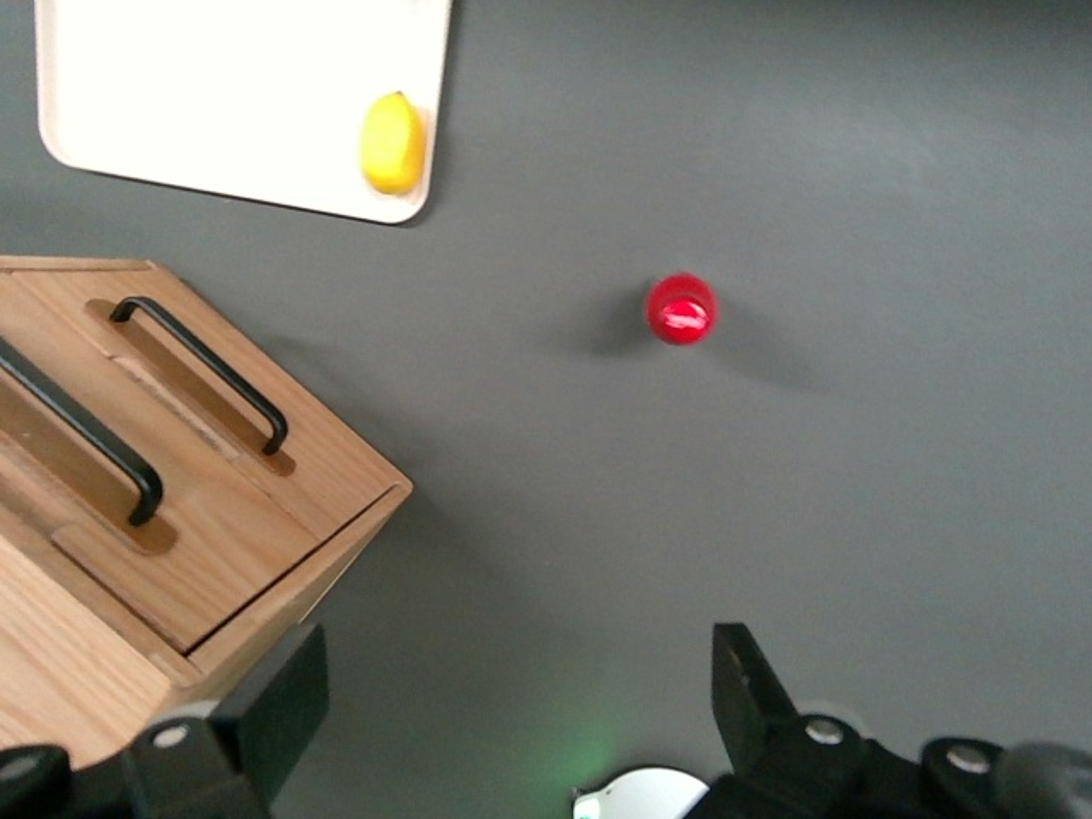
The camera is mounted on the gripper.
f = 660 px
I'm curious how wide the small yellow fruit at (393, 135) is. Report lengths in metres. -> 0.053m
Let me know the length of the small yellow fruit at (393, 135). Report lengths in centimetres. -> 8.0cm
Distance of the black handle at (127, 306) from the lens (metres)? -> 0.519m
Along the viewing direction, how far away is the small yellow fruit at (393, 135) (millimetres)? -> 539mm
